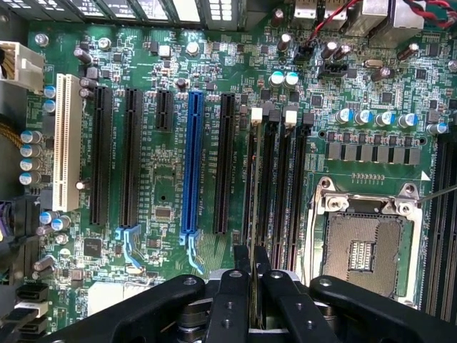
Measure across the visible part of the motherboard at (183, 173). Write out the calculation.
Physical size: about 27.2 cm
Opposite edges: (20, 177), (433, 168)
Apparent size = sqrt((433 - 20)^2 + (177 - 168)^2) = 413 px
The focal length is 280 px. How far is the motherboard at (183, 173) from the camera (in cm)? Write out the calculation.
Depth = focal length * physical size / apparent size = 280 * 27.2 / 413 = 18.4 cm
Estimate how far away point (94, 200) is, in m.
0.18
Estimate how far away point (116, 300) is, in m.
0.19
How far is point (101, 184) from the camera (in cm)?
18.3
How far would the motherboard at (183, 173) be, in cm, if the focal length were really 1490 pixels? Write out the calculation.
Depth = focal length * physical size / apparent size = 1490 * 27.2 / 413 = 98.1 cm
